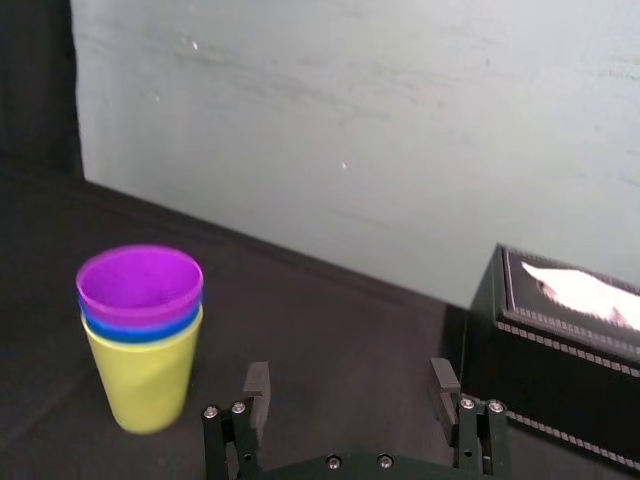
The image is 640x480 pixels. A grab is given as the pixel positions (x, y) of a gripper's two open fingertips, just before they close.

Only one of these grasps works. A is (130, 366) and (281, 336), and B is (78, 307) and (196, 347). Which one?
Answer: B

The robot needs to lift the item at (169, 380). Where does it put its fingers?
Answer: [[59, 326], [219, 310]]

